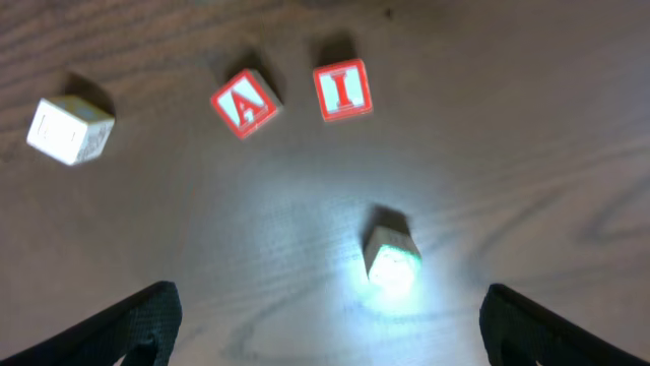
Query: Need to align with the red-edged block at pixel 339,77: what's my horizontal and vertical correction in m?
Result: 0.007 m to the right; 0.043 m up
